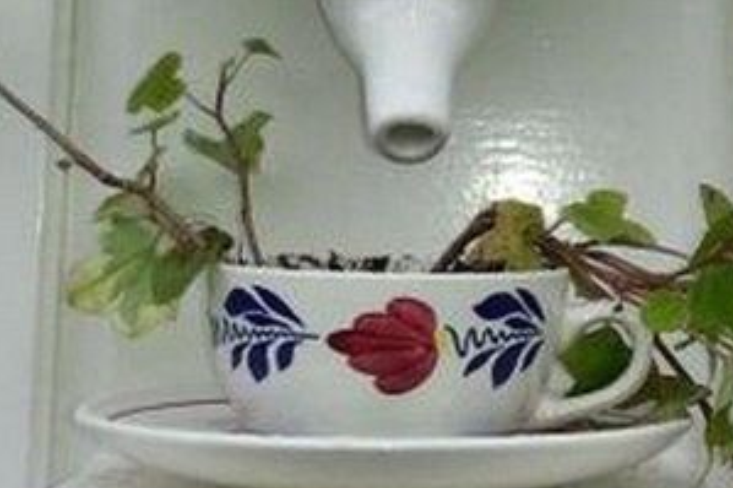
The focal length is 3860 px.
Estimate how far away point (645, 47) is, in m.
1.117
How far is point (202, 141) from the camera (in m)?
1.084
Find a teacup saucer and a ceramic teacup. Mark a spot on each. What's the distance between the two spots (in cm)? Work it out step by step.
Teacup saucer: at (368, 457), depth ≈ 95.2 cm
Ceramic teacup: at (400, 354), depth ≈ 97.8 cm
Gap across the image ≈ 2.4 cm
Depth gap = 97.8 − 95.2 = 2.6 cm
Total distance = √(gap across the image² + depth gap²) = √(2.4² + 2.6²) = 3.5 cm
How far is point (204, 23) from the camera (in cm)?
111.7
